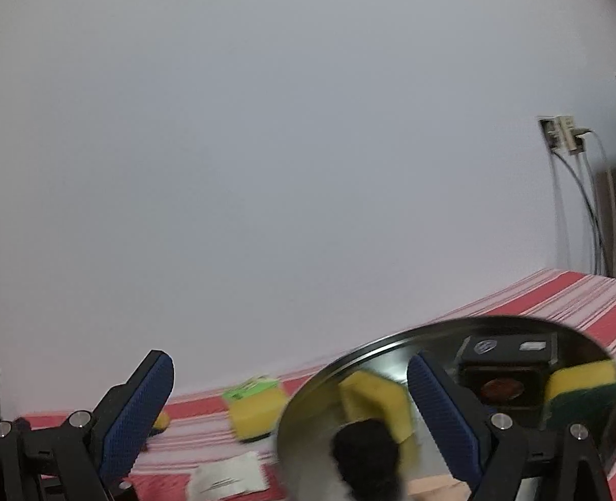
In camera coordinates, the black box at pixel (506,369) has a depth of 7.6 inches.
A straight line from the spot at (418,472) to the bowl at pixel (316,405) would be 4.2 inches long.
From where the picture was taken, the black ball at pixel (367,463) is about 6.8 inches away.
